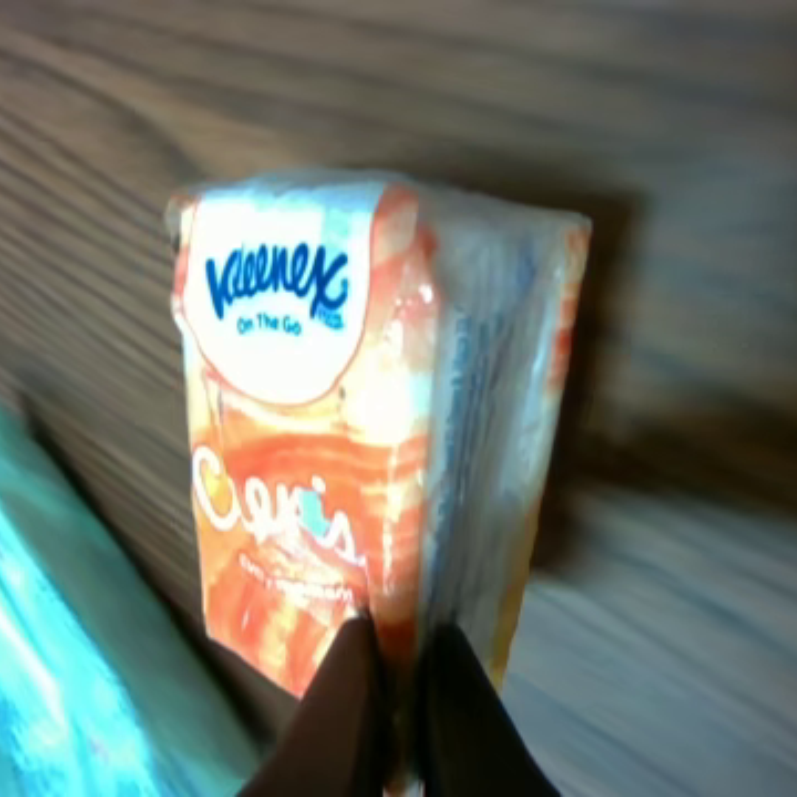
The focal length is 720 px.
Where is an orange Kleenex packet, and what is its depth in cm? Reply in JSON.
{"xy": [377, 288], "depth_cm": 7.8}
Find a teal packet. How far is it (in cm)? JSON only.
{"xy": [87, 709], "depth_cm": 15.9}
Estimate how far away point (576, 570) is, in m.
0.116
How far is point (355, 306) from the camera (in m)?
0.080
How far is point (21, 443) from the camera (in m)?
0.176
